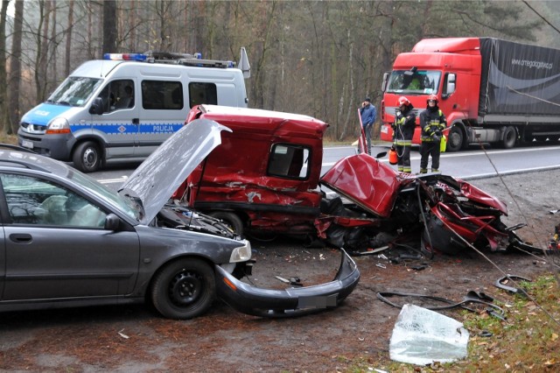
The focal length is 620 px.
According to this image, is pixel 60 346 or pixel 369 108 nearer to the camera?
pixel 60 346

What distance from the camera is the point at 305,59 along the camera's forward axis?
120 ft

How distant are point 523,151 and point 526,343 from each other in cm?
1924

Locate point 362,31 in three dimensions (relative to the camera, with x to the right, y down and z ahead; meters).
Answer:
(4.28, -8.00, 31.98)

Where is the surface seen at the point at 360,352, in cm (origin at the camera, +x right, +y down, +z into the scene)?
(72, 147, 549)

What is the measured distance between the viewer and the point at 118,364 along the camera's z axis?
4.92 metres

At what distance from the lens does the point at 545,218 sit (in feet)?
38.2

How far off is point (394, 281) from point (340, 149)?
1269 centimetres

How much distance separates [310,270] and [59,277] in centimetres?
350

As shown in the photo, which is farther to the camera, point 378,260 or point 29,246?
point 378,260

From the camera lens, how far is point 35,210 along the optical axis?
5.36 meters

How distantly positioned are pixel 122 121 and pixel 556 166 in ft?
39.6

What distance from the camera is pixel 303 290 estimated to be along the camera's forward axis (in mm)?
6141

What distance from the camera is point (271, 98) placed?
38344 mm

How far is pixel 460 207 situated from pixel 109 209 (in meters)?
5.19

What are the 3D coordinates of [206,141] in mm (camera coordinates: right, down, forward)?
(-752, -464, 6355)

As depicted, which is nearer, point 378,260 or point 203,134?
point 203,134

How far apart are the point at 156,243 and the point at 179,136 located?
177cm

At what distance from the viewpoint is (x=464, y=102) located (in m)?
21.2

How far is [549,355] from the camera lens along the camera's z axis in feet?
16.0

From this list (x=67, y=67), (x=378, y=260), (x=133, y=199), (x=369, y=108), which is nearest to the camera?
(x=133, y=199)

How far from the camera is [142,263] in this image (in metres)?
5.65

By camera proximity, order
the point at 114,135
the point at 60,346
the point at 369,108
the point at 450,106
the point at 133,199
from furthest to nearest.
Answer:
the point at 450,106
the point at 369,108
the point at 114,135
the point at 133,199
the point at 60,346
